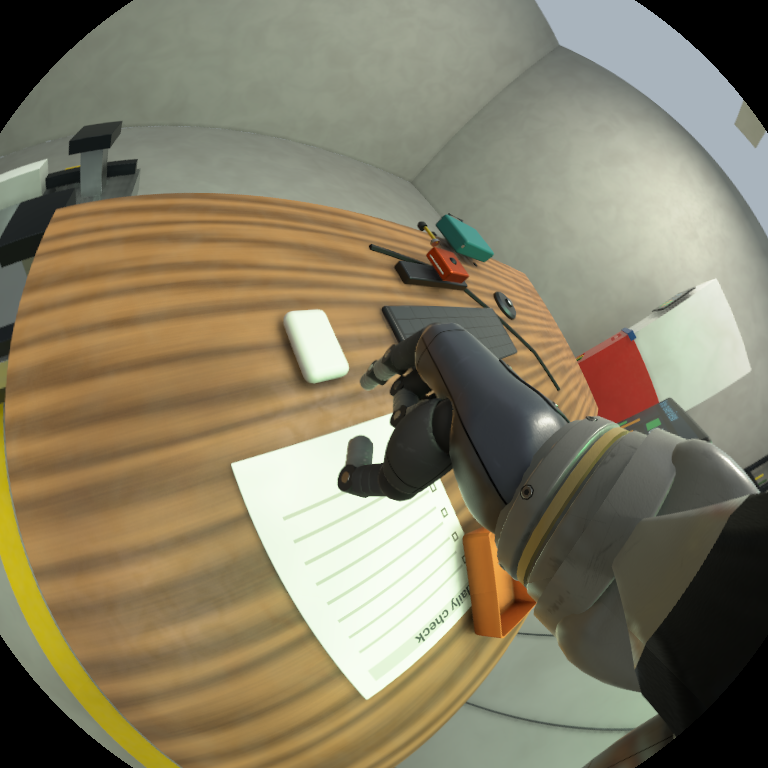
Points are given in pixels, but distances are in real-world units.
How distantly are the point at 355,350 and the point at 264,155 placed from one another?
296.7 centimetres

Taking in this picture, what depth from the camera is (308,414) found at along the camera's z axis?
1.041 ft

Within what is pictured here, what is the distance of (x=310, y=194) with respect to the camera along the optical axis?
2.003 metres

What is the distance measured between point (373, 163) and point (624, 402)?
4470 mm

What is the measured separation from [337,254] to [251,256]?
6.88 inches

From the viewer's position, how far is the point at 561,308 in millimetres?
2920

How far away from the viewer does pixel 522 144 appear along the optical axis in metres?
2.501

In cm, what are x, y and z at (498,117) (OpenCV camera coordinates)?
(173.5, -403.9, 252.7)

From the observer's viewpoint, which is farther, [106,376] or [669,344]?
[669,344]

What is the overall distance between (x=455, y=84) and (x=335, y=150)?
2.062 m

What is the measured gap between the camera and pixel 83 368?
168mm

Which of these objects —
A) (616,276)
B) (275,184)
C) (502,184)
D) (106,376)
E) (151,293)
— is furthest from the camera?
(502,184)

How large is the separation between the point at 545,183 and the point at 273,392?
4142 mm

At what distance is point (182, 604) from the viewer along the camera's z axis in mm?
146

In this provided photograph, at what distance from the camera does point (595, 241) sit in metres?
2.350

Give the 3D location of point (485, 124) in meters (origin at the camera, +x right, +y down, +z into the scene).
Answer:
(1.567, -4.005, 2.715)

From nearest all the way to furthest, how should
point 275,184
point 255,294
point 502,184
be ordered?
point 255,294
point 275,184
point 502,184

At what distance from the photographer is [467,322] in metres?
0.632

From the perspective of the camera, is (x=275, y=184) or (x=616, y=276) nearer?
(x=275, y=184)

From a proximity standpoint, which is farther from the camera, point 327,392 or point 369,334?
point 369,334

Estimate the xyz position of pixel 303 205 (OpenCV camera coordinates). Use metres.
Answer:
(-0.176, -0.389, 0.499)

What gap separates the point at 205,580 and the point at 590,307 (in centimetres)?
381.9

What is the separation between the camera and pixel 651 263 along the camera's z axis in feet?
6.233
